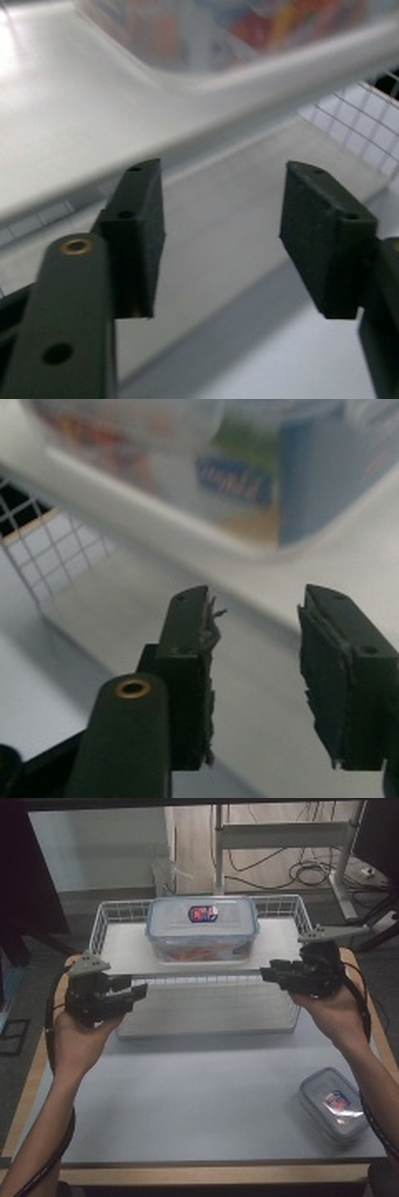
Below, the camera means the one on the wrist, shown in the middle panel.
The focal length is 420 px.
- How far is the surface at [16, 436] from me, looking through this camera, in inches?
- It's about 11.0 in away.
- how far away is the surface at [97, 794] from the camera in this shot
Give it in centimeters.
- It's 4.8 cm away.
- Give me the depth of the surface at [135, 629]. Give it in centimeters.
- Around 39.0 cm.
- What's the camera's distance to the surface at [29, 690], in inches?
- The surface at [29, 690] sits about 14.9 in away.
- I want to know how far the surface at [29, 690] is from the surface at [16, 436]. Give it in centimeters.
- About 21.5 cm, straight-line.
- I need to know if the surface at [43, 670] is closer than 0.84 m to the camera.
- Yes.
